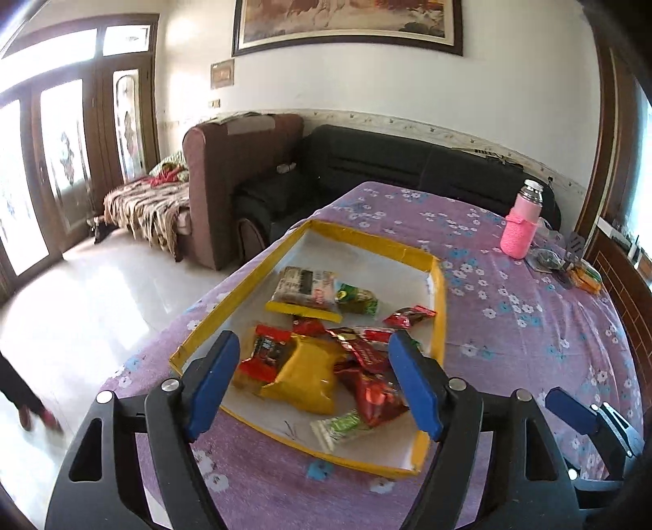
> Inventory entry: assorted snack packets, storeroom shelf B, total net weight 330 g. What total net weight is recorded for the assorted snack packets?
330 g
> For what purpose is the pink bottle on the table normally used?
Holding drinking water
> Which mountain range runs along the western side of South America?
The Andes
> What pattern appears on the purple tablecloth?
The tablecloth bears a pattern of small flowers.
> Looking at this photo, what's the depth of pixel x=434, y=97? Measure in centimeters.
approx. 127.7cm
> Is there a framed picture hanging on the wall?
Yes, a framed picture hangs on the wall above the sofa.
> Tell me which of the yellow tray at x=440, y=302 and the snacks at x=326, y=351 sits nearer to the lens.
the snacks
